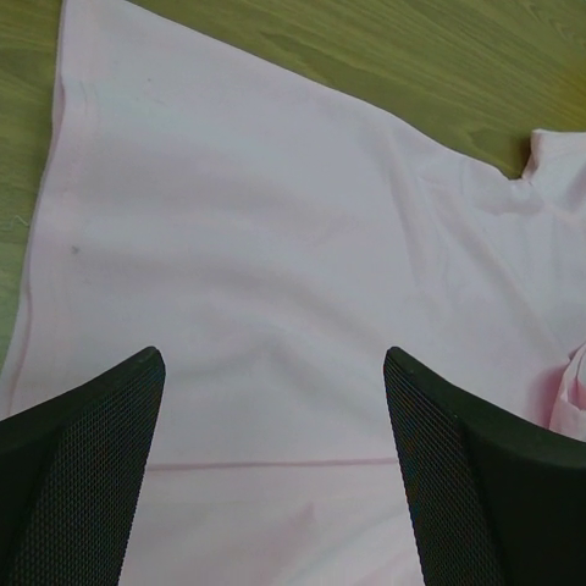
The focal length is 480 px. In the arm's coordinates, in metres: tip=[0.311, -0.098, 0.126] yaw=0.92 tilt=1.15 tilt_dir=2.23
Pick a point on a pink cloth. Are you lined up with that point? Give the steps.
Pink cloth: at (241, 219)
Going straight down, the gripper lands at: (171, 374)
Error right in the picture ≈ 0.036 m
Error up in the picture ≈ 0.089 m
Picture right, in the arm's axes = (cos(yaw), sin(yaw)) = (cos(0.92), sin(0.92)) = (0.606, 0.796)
Picture up, in the arm's axes = (-sin(yaw), cos(yaw)) = (-0.796, 0.606)
Move = error right * picture right + error up * picture up = 0.036 * (0.606, 0.796) + 0.089 * (-0.796, 0.606) = (-0.049, 0.083) m
New position = tip + move = (0.311, -0.098) + (-0.049, 0.083) = (0.262, -0.015) m
Length of the move = sqrt((-0.049)^2 + 0.083^2) = 0.096 m
Lined up (within 0.02 m)? 0.096 >= 0.02, so no
